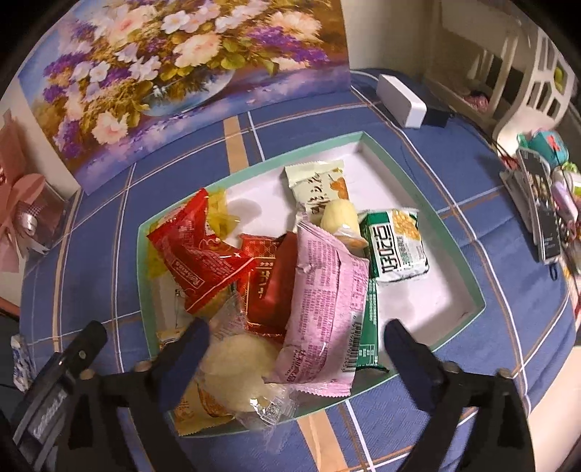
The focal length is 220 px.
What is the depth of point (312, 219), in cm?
19.8
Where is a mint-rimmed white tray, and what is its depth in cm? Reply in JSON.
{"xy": [363, 135], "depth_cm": 22.7}
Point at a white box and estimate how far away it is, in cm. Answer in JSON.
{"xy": [399, 98], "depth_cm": 24.4}
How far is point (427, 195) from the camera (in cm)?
21.8
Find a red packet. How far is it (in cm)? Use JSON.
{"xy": [198, 254], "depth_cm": 14.8}
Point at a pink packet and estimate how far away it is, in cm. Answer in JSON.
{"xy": [327, 298], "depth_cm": 12.0}
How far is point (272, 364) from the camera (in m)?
0.12
